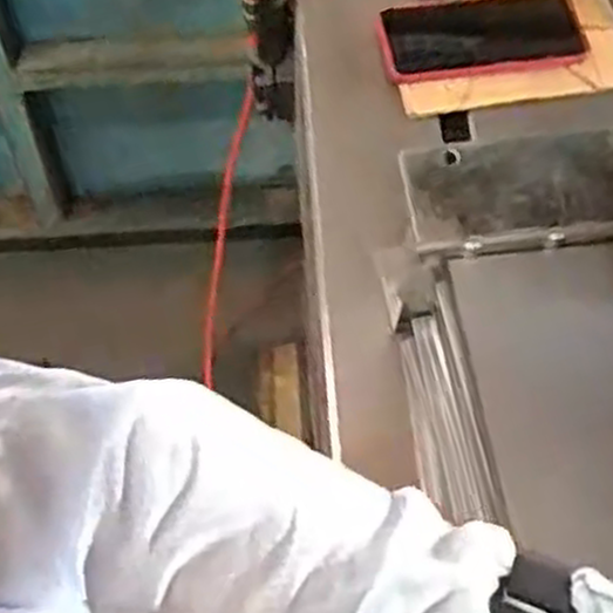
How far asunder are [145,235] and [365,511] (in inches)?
58.30

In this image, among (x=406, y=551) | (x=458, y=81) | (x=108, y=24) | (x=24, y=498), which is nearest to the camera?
(x=24, y=498)

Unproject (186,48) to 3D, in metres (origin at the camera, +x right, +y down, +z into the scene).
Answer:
(-0.170, -0.367, 1.310)

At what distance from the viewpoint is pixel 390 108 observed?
819 millimetres

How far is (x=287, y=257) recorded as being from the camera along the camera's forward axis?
1864mm

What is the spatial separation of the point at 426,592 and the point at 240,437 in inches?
3.25

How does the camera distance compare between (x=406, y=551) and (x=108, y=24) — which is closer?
(x=406, y=551)

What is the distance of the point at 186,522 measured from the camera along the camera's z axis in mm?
331

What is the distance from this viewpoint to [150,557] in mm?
332

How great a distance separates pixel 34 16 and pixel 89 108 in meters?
0.277

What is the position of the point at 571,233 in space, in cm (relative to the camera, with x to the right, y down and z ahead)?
(15.8, -4.4, 57.2)

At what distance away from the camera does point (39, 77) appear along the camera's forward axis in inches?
50.67

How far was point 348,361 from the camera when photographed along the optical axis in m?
0.729

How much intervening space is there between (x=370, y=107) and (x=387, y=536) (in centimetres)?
54.5

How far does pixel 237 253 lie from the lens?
1.853 metres

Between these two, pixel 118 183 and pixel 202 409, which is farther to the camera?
pixel 118 183

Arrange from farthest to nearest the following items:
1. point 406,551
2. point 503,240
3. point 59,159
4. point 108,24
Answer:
point 59,159 → point 108,24 → point 503,240 → point 406,551

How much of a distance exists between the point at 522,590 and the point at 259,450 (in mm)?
103

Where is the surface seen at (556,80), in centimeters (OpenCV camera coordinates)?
(20.4, -18.6, 77.3)

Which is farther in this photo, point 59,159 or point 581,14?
point 59,159

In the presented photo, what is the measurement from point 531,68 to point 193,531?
1.847ft

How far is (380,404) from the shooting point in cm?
71.0

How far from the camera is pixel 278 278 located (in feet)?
6.130
